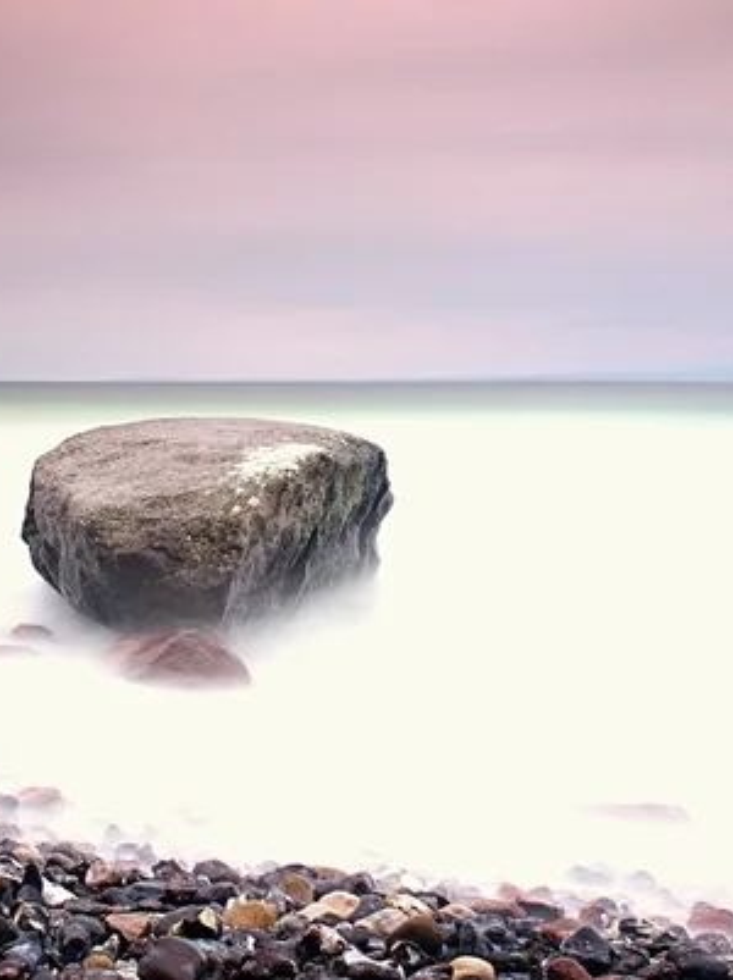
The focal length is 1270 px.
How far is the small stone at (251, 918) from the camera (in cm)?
299.8
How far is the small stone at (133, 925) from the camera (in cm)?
290.0
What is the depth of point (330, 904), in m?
3.104
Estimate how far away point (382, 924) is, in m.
3.008
